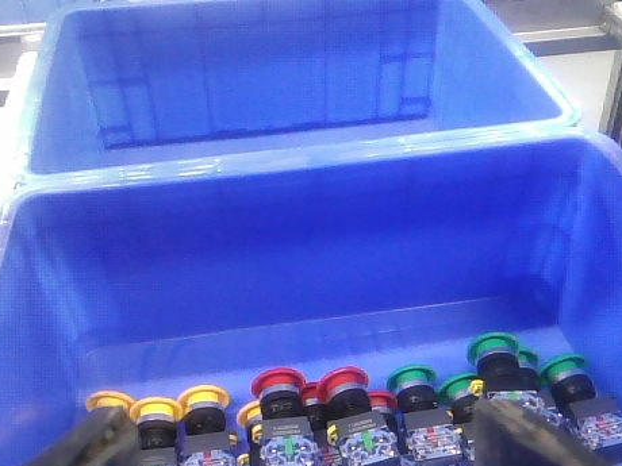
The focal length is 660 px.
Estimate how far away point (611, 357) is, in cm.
48.3
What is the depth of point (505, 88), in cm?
61.2
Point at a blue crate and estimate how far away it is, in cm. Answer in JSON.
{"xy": [145, 81], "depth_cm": 72.7}
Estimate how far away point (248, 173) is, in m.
0.456
